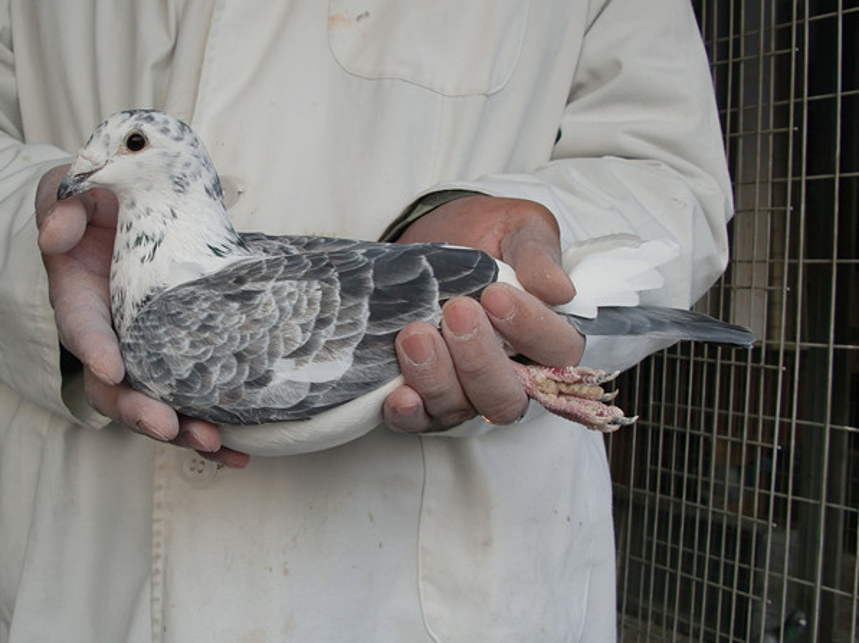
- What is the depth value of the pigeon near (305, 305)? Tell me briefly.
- I'd say 63.5 cm.
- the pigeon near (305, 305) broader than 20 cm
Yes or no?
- no
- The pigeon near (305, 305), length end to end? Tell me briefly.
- Probably 33.0 cm.
